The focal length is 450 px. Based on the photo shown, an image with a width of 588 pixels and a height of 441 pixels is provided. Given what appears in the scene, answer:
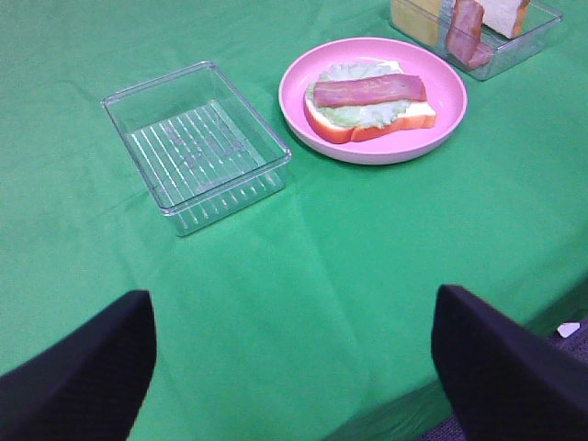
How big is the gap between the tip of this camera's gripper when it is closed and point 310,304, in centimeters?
27.3

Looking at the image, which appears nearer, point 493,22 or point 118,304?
point 118,304

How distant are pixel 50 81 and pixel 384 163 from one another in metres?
0.45

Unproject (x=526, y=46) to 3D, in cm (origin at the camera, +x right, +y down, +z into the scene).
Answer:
(29.2, -19.2, 57.0)

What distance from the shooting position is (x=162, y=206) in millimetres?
397

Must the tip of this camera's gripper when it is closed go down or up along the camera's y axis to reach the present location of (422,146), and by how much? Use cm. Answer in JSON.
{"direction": "up", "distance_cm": 8.7}

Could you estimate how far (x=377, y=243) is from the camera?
0.42m

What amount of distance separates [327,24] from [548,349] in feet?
2.13

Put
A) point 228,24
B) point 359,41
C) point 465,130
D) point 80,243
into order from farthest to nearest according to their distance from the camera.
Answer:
1. point 228,24
2. point 359,41
3. point 465,130
4. point 80,243

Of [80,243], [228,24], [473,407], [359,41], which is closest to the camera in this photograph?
[473,407]

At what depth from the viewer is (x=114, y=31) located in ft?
2.22

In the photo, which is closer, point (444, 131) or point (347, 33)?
point (444, 131)

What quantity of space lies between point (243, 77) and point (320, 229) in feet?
0.86

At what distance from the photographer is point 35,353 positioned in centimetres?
36.9

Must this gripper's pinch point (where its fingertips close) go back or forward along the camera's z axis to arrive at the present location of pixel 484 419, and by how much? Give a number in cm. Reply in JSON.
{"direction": "back", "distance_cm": 2.6}

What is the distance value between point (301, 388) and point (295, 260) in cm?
11.2

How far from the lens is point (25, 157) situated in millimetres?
513

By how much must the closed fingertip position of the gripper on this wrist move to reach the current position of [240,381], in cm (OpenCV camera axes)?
(-4.0, 10.7, 22.8)

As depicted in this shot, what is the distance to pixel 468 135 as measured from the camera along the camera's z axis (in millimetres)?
511

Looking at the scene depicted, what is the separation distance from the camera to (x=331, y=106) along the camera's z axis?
1.667 feet

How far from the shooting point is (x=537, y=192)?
1.499ft

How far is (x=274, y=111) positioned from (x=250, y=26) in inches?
7.92

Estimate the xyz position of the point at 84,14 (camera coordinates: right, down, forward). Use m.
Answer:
(-0.322, -0.290, 0.713)

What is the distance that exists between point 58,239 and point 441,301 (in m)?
0.42

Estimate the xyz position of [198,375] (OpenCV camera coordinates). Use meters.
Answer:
(-0.072, 0.135, 0.353)

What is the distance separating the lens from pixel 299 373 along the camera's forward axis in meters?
0.35
